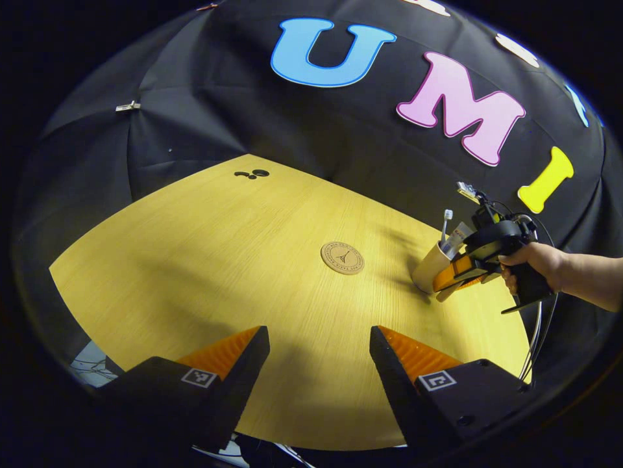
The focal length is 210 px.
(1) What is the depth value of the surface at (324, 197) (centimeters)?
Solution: 59.4 cm
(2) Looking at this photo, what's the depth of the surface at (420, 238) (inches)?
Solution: 22.9 in
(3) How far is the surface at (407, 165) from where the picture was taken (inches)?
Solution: 22.0 in
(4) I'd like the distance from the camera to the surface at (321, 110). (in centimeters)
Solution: 51.4 cm
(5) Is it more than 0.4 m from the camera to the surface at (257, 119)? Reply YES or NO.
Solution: YES
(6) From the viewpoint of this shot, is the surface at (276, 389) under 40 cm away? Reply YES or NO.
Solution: YES
